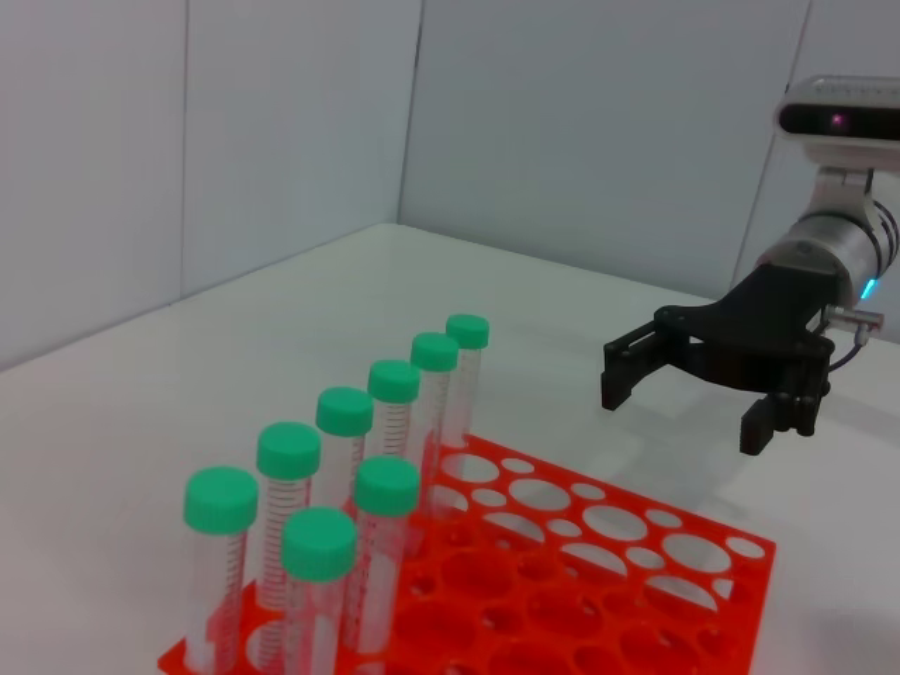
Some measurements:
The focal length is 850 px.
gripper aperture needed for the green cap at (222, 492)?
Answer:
0.020 m
